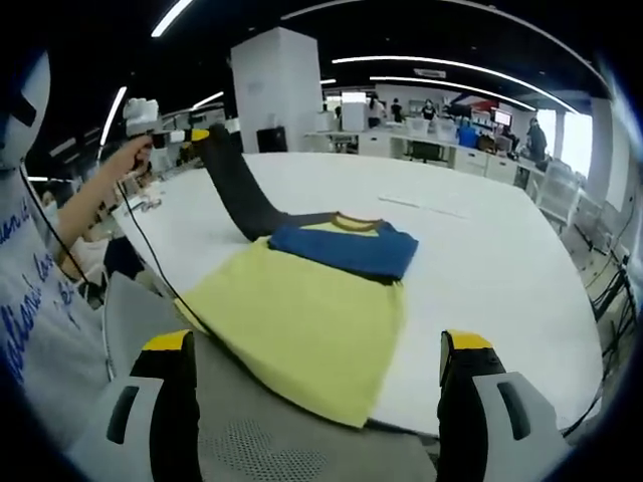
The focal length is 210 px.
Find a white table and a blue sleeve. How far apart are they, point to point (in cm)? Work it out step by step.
White table: at (482, 271), depth ≈ 34.2 cm
Blue sleeve: at (342, 251), depth ≈ 43.3 cm
Offset in the image plane ≈ 29.7 cm
Depth offset = 43.3 - 34.2 = 9.1 cm
Distance = √(offset in the image plane² + depth offset²) = √(29.7² + 9.1²) = 31.1 cm
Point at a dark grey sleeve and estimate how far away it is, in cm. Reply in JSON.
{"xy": [237, 192], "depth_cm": 45.4}
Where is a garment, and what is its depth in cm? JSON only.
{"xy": [301, 321], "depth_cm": 30.5}
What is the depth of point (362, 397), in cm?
19.9
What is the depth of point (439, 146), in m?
2.587
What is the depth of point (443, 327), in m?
0.263
